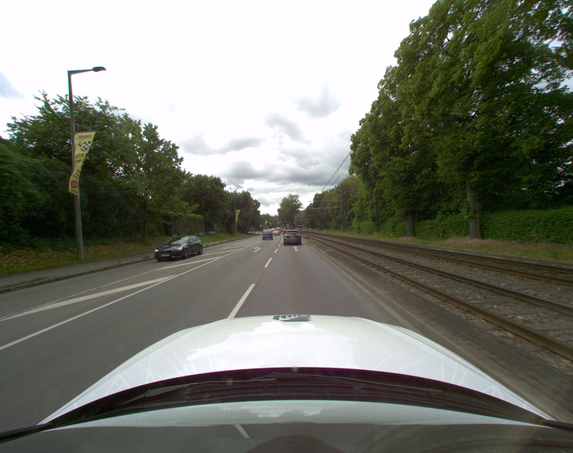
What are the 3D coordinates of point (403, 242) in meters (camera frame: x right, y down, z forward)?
(10.16, 1.33, 19.93)

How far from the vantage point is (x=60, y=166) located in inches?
535

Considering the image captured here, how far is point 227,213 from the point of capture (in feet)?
155

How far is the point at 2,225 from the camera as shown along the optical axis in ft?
36.0

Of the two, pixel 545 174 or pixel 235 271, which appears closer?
pixel 235 271

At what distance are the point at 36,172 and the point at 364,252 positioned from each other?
18807 millimetres

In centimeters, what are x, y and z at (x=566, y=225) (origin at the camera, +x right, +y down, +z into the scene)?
(1234, -2, 1000)

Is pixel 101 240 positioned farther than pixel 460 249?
Yes

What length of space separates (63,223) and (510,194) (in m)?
29.9

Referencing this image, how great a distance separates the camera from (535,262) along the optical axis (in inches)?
332

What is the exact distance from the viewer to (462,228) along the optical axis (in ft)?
51.8

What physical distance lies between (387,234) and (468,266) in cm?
1931

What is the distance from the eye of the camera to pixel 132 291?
6.19 metres

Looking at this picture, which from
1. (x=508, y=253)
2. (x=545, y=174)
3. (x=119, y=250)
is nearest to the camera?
(x=508, y=253)

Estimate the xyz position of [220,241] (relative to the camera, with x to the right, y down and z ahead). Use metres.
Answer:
(-10.44, 2.37, 36.33)

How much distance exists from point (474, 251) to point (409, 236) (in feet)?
33.9

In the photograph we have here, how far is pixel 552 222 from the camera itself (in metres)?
10.6

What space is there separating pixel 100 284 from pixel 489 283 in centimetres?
1141

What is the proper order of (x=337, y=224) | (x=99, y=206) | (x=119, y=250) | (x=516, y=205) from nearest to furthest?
(x=516, y=205), (x=99, y=206), (x=119, y=250), (x=337, y=224)

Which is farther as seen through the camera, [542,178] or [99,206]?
[99,206]

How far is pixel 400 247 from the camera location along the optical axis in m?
17.2

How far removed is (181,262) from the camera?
12636mm

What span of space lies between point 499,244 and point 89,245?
1004 inches
